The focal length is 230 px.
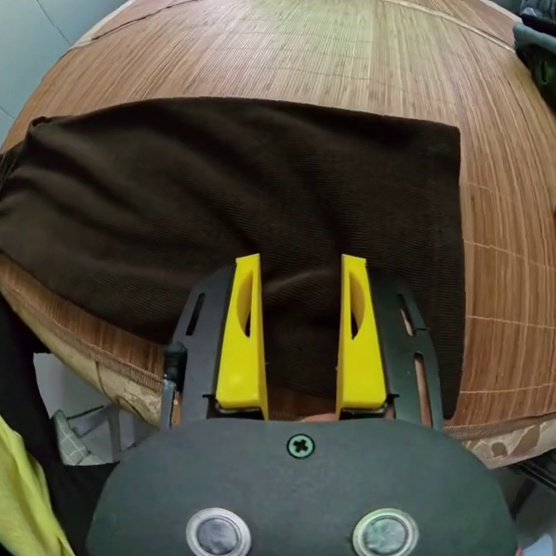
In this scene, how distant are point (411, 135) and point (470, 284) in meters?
0.173

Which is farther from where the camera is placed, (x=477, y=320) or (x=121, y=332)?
(x=121, y=332)

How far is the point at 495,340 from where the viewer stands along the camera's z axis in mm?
167

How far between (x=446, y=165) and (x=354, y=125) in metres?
0.113

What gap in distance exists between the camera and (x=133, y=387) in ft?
0.696

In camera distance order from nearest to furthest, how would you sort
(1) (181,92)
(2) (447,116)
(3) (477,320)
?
(3) (477,320) < (2) (447,116) < (1) (181,92)

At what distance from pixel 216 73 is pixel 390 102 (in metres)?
0.261

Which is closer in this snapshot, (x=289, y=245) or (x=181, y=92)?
(x=289, y=245)

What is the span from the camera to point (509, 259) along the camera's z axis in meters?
0.177

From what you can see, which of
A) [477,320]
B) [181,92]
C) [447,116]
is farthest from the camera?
[181,92]

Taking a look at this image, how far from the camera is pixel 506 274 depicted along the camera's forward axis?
0.576 feet

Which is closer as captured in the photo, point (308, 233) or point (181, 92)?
point (308, 233)

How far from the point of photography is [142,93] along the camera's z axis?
27.8cm

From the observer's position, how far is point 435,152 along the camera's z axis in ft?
0.628

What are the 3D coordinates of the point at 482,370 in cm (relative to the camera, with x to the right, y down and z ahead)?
(20.4, 9.8, 16.4)

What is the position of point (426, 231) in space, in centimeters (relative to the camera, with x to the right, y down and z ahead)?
(13.5, -4.1, 17.9)

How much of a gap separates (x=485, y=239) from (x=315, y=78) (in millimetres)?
301

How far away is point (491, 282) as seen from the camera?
0.178 m

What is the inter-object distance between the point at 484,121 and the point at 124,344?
564 mm

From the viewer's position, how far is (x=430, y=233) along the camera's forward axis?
0.179 meters

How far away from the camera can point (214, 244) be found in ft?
0.671

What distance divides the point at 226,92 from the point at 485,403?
1.620ft

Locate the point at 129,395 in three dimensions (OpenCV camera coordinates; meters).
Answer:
(-0.171, 0.133, 0.214)
